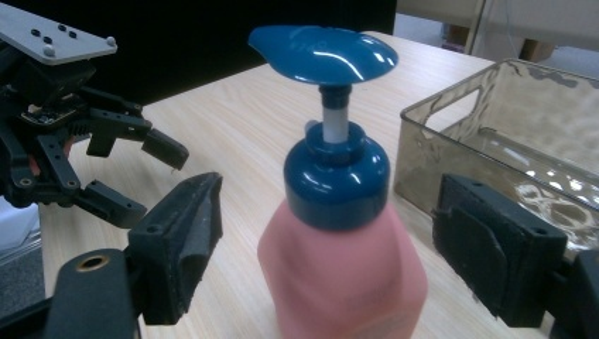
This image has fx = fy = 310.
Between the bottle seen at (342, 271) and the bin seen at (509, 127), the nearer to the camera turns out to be the bottle.
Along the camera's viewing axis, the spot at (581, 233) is 155 mm out.
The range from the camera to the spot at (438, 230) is 100 mm.
